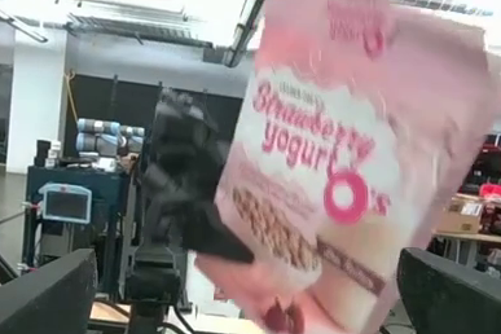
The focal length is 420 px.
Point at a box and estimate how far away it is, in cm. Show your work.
Location: (460, 218)
Edge pixels: (458, 232), (462, 200)
Size in the image = √((462 − 458)² + (232 − 200)²) = 32 px
Actual size ≈ 23.1 cm
Distance = focal length × actual size ÷ size in the image = 420 × 23.1 ÷ 32 = 303.2 cm
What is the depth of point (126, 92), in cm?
485.6
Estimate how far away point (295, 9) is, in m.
0.317
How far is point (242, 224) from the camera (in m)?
0.419
